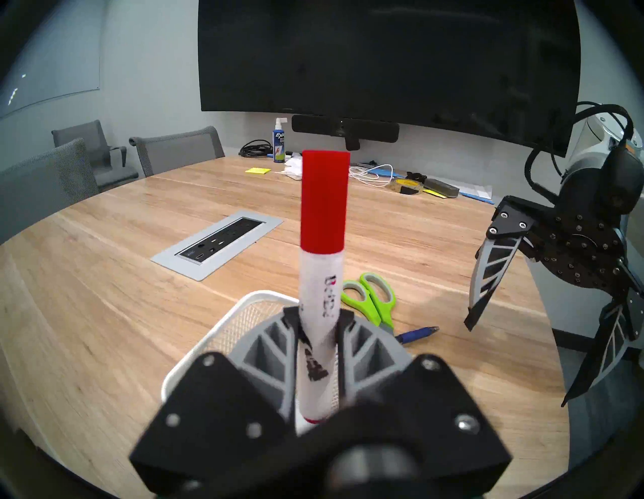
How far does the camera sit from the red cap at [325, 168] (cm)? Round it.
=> roughly 8 cm
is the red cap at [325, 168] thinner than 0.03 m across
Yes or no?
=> yes
